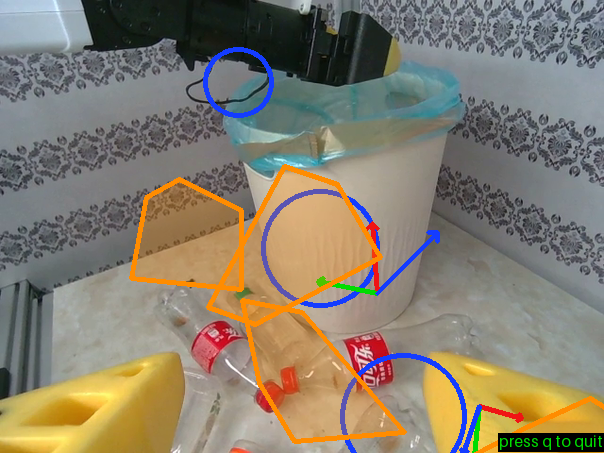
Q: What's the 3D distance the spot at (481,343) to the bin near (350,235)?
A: 10.1 in
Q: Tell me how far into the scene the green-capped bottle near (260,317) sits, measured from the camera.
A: 19.8 in
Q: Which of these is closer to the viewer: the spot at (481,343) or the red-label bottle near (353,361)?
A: The red-label bottle near (353,361)
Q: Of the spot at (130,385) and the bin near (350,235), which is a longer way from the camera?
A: The bin near (350,235)
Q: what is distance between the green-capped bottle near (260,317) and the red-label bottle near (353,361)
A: 5.7 in
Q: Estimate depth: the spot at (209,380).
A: 18.1 in
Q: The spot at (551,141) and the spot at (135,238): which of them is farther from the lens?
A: The spot at (135,238)
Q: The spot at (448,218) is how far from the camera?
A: 28.6 in
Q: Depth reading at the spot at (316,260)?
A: 16.7 in
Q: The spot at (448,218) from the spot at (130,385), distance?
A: 28.8 in
